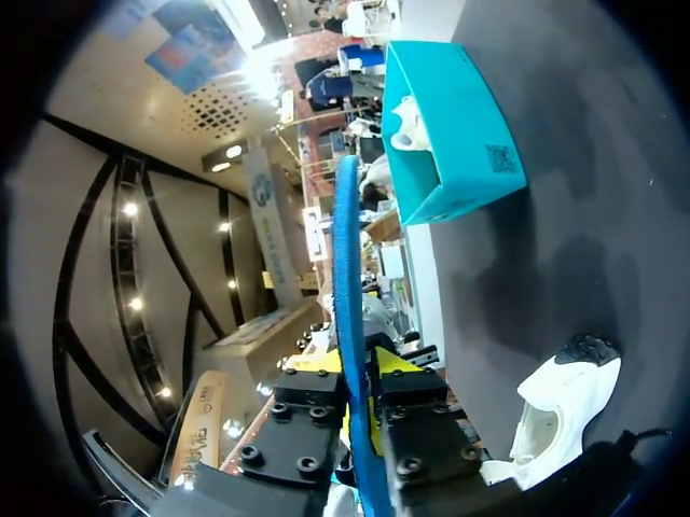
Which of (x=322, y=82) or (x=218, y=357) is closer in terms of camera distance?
(x=322, y=82)

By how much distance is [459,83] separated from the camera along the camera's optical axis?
0.24 m

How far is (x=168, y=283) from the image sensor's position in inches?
143.82

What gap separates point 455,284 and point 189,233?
20.409 ft

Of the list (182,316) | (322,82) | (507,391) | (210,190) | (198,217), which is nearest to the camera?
(507,391)

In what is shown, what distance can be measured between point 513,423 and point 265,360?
5.47 m

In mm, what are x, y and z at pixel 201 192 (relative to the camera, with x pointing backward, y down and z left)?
(-5181, -2122, 4659)

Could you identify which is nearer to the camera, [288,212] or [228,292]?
[228,292]

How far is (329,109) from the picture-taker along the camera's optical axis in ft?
16.92

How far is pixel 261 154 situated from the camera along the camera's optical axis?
5.55 meters

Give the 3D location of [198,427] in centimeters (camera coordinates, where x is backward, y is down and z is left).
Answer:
(-238.3, 280.7, 279.7)

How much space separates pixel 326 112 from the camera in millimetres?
5177

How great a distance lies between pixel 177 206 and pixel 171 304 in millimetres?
2545

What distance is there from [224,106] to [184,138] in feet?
4.99

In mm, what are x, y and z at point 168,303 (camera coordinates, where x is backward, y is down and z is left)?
(-3539, 827, 4136)

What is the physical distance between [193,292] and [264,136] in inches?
185.61

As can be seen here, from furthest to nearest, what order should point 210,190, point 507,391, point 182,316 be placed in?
point 210,190 → point 182,316 → point 507,391

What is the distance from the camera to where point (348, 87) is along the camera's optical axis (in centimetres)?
249.8

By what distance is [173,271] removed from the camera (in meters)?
3.86

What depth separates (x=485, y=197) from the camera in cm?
32.3

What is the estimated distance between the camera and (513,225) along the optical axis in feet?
1.00

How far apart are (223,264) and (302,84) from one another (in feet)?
17.97

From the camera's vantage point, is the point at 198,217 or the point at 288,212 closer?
the point at 198,217
